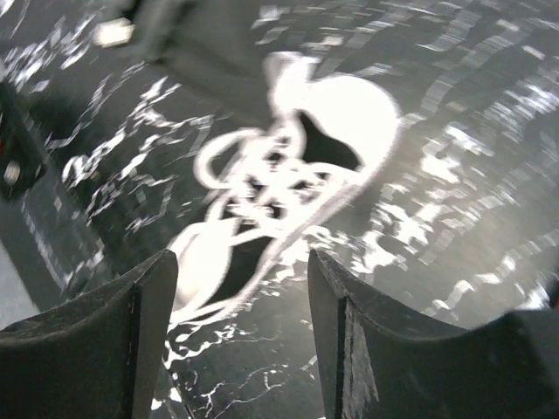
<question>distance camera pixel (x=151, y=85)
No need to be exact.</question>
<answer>Roughly 368mm</answer>
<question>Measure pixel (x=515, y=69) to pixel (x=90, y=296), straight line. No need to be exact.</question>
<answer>Roughly 317mm</answer>
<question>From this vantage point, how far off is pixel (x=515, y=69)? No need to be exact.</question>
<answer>Roughly 284mm</answer>
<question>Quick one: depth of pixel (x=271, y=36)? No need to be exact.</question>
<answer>Roughly 332mm</answer>
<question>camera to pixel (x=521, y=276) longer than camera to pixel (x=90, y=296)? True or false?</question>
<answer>True</answer>
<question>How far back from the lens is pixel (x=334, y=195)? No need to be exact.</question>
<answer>Roughly 279mm</answer>
